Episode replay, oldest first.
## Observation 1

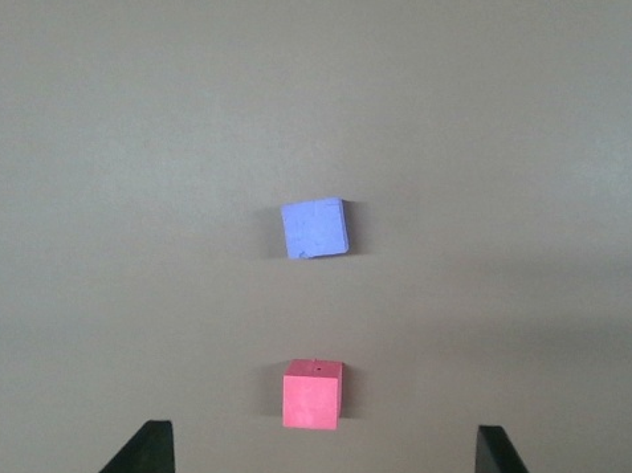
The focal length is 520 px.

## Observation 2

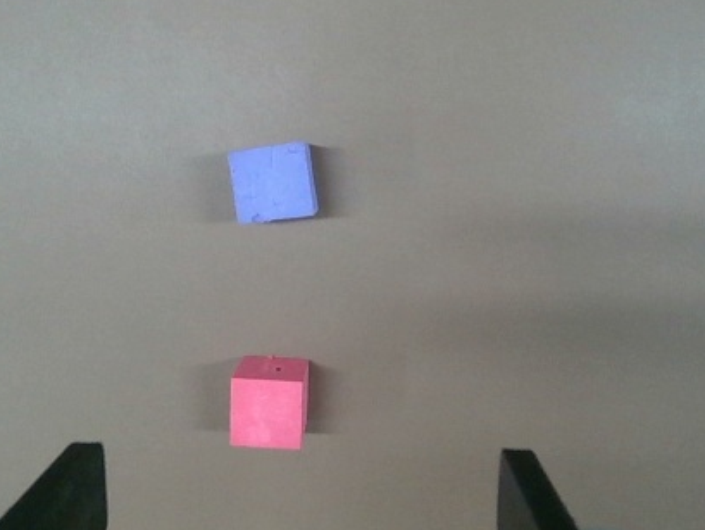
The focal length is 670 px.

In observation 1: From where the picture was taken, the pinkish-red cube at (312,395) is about 55.6 centimetres away.
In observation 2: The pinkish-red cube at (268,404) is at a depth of 55.7 centimetres.
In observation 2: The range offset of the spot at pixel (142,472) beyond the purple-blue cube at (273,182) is 10.4 centimetres.
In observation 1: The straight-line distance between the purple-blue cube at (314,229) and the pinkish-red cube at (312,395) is 18.1 centimetres.
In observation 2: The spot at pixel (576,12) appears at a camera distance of 55.9 centimetres.
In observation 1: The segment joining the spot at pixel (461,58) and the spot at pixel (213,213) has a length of 33.5 centimetres.
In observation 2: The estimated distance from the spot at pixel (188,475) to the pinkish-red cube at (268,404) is 13.7 centimetres.
